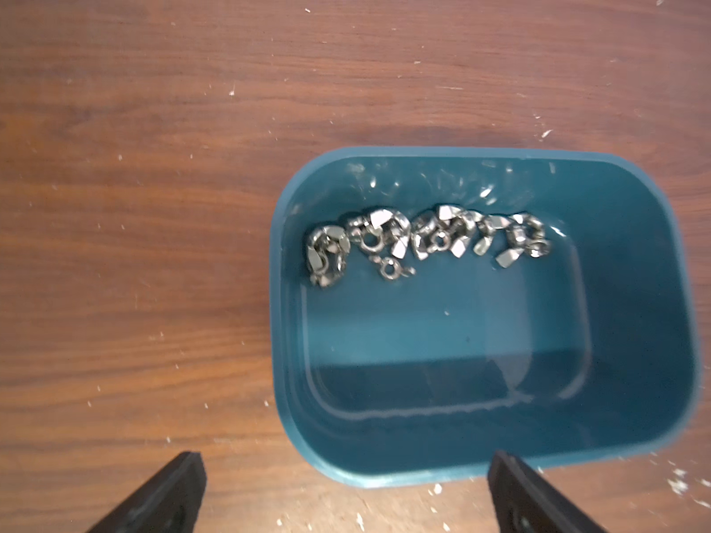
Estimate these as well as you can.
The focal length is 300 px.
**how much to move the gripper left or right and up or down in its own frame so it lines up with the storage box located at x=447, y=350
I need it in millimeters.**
right: 76; down: 48

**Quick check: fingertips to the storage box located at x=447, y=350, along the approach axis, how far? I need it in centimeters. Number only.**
11.5

